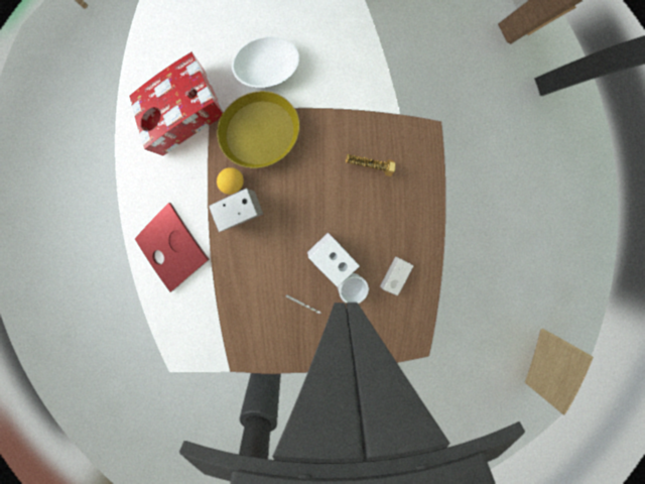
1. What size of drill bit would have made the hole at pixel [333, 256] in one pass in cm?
Around 1.3 cm.
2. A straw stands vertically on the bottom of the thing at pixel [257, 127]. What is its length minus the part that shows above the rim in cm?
Around 2.3 cm.
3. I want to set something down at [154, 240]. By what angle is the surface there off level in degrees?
Around 0°.
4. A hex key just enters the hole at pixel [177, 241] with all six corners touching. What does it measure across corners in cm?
Around 4.0 cm.
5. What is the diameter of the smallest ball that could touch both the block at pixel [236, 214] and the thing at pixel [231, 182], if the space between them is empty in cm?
Around 0.7 cm.
